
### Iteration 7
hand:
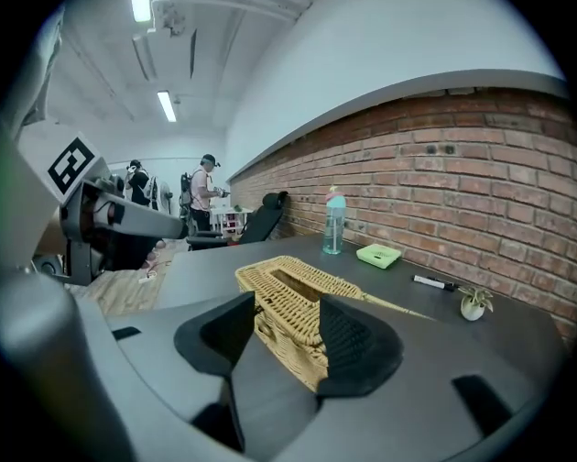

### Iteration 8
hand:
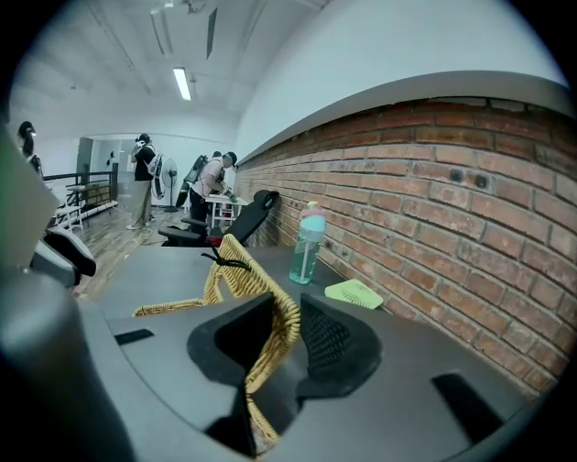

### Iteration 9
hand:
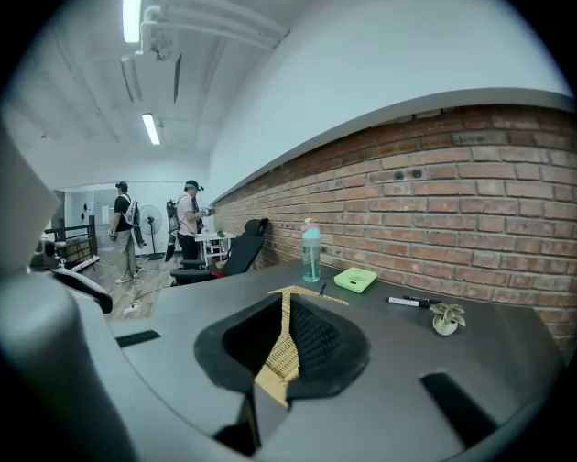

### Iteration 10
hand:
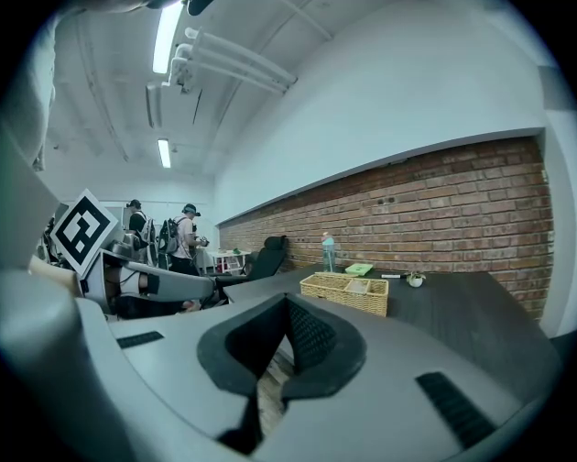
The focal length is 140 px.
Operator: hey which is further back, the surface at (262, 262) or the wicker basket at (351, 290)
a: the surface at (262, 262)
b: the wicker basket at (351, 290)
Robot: a: the surface at (262, 262)
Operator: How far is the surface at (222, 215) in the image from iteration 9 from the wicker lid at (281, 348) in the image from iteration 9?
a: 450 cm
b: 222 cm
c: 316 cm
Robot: c: 316 cm
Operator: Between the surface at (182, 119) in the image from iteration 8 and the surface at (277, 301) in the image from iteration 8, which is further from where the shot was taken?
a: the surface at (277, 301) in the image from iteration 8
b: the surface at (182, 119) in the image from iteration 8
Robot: b: the surface at (182, 119) in the image from iteration 8
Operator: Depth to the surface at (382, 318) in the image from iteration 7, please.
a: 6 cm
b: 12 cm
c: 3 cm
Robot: a: 6 cm
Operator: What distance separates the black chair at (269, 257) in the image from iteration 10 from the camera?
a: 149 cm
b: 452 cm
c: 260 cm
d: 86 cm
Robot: a: 149 cm
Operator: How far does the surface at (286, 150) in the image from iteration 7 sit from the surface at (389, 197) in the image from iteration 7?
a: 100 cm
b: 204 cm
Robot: a: 100 cm
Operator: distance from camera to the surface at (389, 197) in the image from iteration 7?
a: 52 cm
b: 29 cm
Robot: a: 52 cm
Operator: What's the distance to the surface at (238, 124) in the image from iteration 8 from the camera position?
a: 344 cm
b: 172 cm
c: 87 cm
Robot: a: 344 cm
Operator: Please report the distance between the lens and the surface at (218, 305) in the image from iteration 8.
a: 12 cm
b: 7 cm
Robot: b: 7 cm
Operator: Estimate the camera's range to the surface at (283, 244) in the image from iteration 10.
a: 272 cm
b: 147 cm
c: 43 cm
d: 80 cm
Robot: b: 147 cm
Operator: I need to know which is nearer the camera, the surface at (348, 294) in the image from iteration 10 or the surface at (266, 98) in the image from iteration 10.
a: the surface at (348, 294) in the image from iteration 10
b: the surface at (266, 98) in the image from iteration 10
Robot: a: the surface at (348, 294) in the image from iteration 10
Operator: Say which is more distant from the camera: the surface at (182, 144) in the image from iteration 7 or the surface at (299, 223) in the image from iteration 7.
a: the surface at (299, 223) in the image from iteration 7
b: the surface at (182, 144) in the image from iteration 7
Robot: b: the surface at (182, 144) in the image from iteration 7
